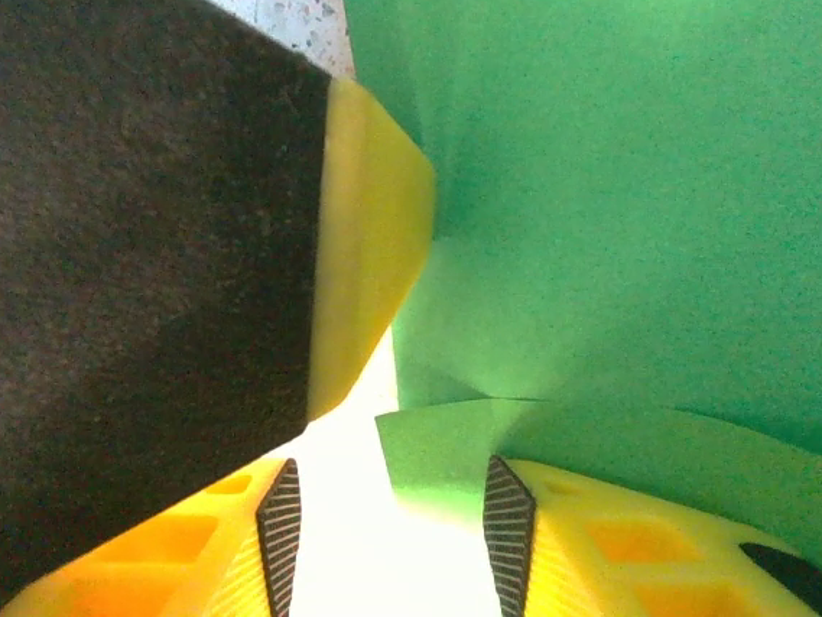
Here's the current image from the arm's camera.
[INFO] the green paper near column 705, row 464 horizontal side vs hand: Right.
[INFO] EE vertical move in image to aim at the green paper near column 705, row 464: Up.
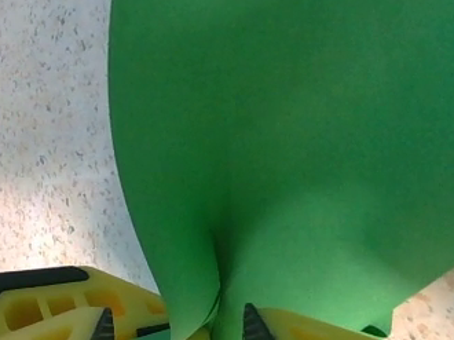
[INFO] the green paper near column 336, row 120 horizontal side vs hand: Right.
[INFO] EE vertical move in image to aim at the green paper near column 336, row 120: Up.
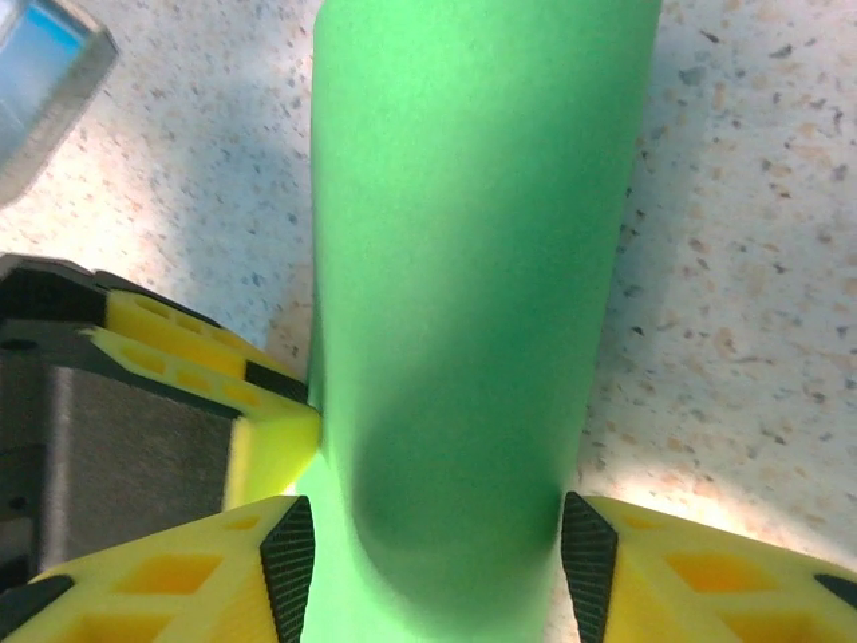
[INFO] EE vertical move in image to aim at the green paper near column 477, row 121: Up.
